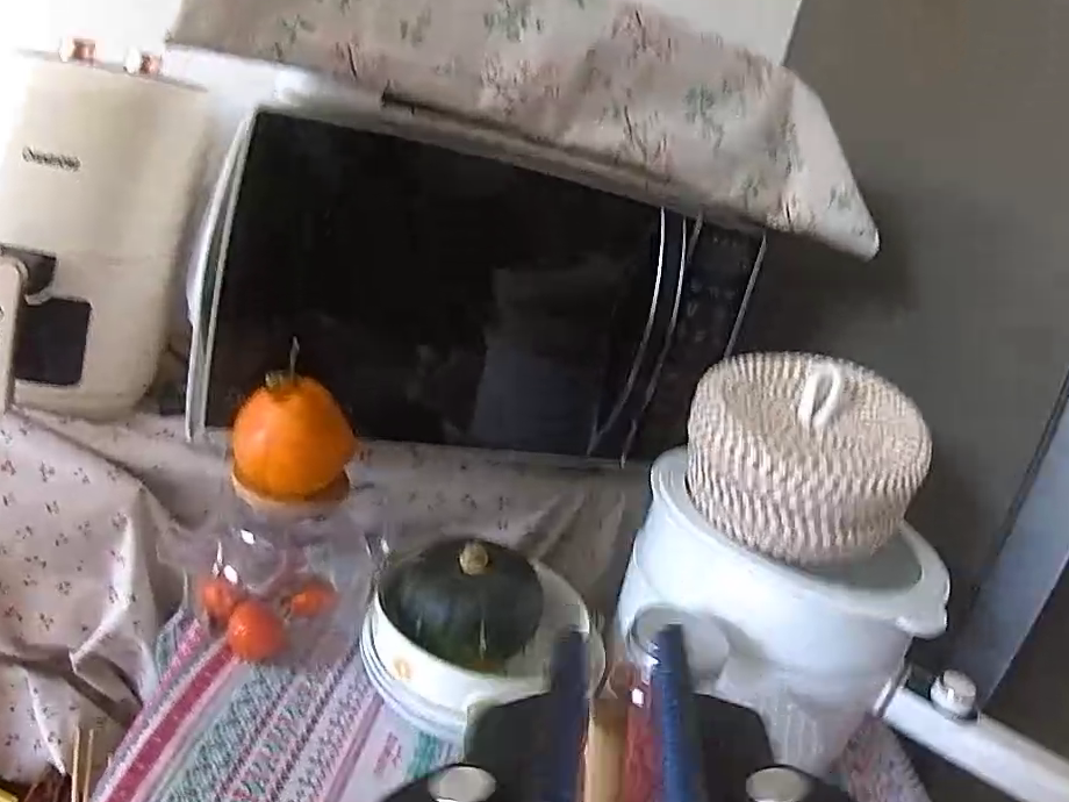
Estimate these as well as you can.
Question: Where in the image do you see a bowl, and how far from the camera (in meters)?
Answer: (430, 678), 0.417 m

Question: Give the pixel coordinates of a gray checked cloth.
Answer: Not visible.

Question: Camera distance of the microwave seen at (464, 316), in meters? Number only.
Answer: 0.540

Question: Where in the image do you see a woven lid, and how far from the camera (in meters)?
Answer: (800, 528), 0.413 m

